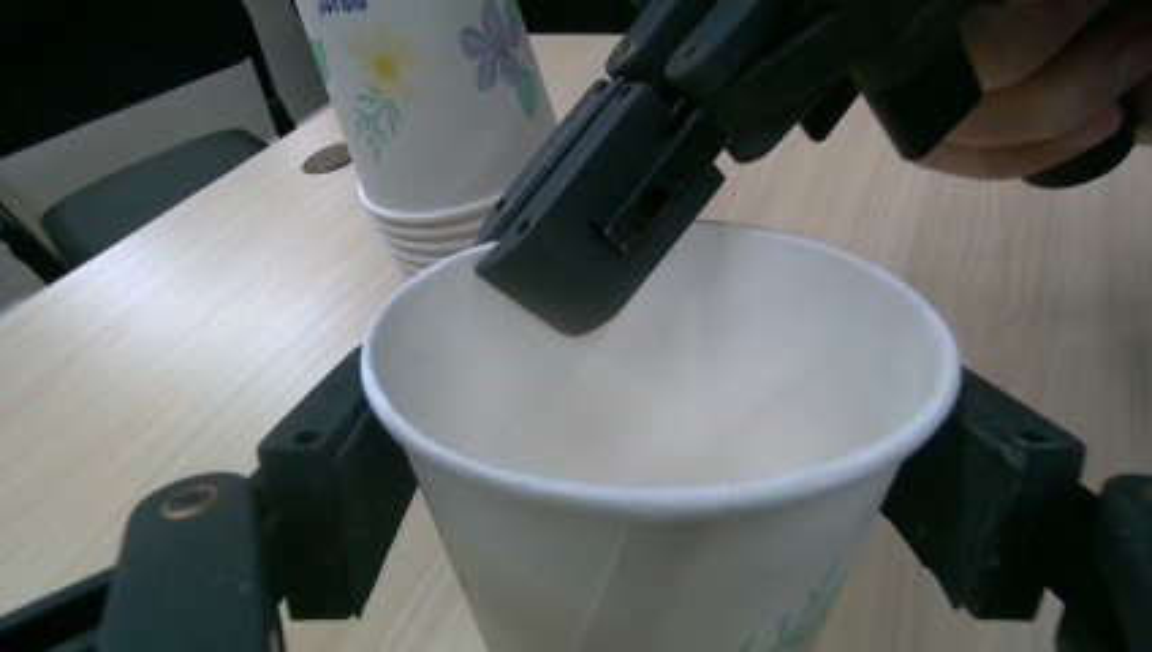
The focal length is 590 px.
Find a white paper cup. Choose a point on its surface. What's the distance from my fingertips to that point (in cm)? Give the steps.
Where the fingertips would meet: at (626, 365), depth ≈ 11.4 cm
White paper cup: at (433, 82), depth ≈ 15.6 cm
Ahead = object depth − fingertip depth = 15.6 − 11.4 = 4.2 cm
Right of the fingertips ≈ -4.7 cm
Down from the fingertips ≈ -7.2 cm
Straight-line distance = √(ahead² + right² + down²) = √(4.2² + (-4.7)² + (-7.2)²) = 9.6 cm
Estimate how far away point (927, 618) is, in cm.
16.8
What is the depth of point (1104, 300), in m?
0.237
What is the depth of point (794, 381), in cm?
9.3
